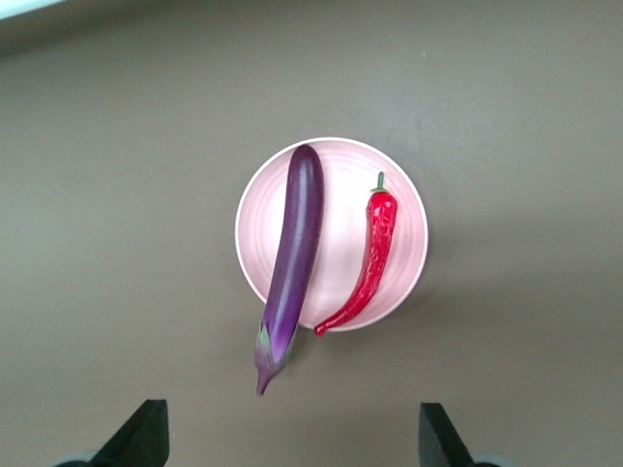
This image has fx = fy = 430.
Prompt: does the spot at column 135, row 130 sit further than 20 centimeters away from the lens
True or false?
Response: True.

Prompt: In three-dimensional space, how far apart are the eggplant @ column 294, row 262 and the chili @ column 372, row 262? Use a full sentence.
Response: Measured point to point, the eggplant @ column 294, row 262 and the chili @ column 372, row 262 are 7.8 centimeters apart.

Prompt: In the actual world, the spot at column 614, row 164 is how far from the spot at column 64, row 123? Use a full sentence.
Response: Measured point to point, the spot at column 614, row 164 and the spot at column 64, row 123 are 58.5 centimeters apart.

